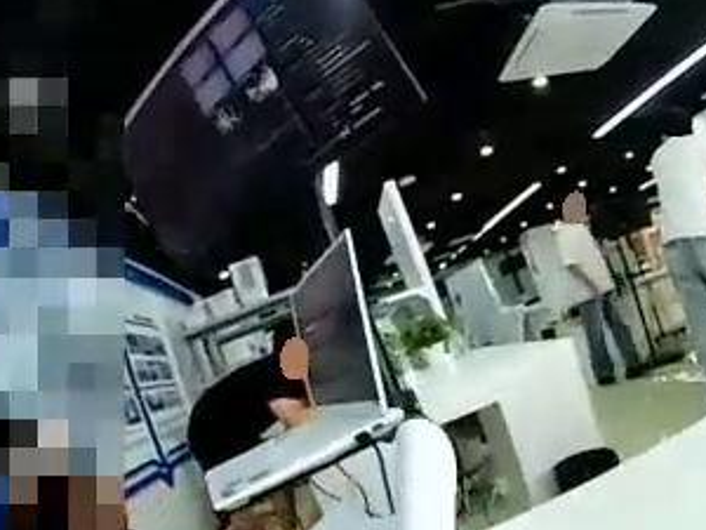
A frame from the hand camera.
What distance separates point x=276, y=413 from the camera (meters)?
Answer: 2.331 m
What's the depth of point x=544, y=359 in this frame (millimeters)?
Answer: 1870 mm
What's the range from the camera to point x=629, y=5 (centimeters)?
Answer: 247.7 cm
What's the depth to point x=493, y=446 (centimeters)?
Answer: 189.1 cm
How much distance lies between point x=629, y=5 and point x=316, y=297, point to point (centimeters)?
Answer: 298.6 cm
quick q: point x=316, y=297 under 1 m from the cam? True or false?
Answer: true
